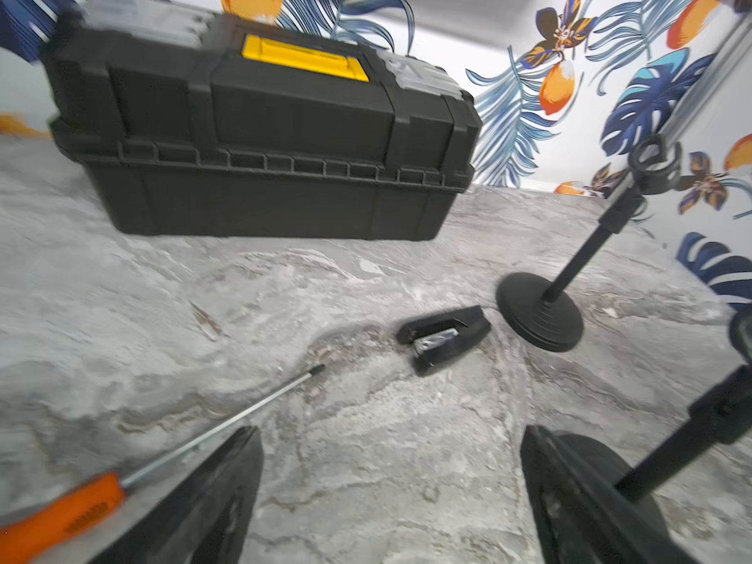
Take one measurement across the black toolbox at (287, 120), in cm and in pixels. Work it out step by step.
True size: about 36.3 cm
Edge pixels: (59, 116), (481, 124)
Size in pixels = sqrt((481 - 59)^2 + (124 - 116)^2) = 422 px
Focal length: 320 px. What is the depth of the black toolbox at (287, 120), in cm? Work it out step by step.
Distance from the camera = focal length * true size / size in pixels = 320 * 36.3 / 422 = 27.5 cm
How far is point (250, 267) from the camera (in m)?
0.349
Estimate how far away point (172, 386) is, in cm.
25.1
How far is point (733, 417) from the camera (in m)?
0.176
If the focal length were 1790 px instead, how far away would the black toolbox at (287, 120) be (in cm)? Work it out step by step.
Distance from the camera = focal length * true size / size in pixels = 1790 * 36.3 / 422 = 154.0 cm
